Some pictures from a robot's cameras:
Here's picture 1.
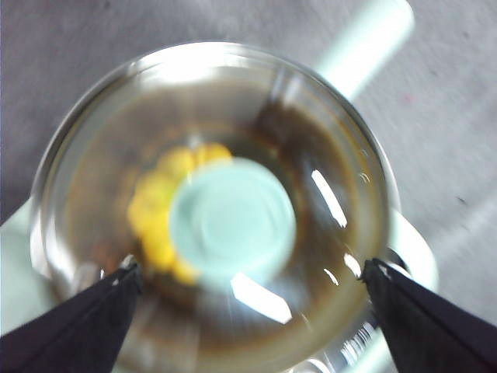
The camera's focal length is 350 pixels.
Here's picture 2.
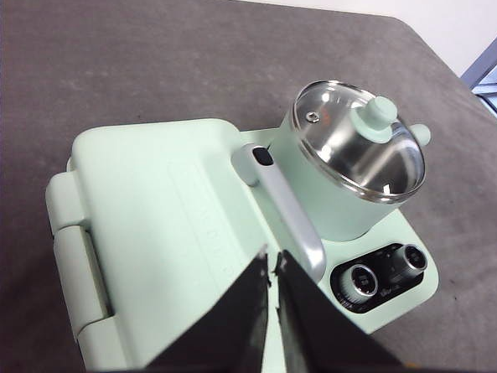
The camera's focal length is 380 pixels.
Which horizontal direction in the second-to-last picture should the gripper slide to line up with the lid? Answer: Left
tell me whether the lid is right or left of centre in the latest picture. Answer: Right
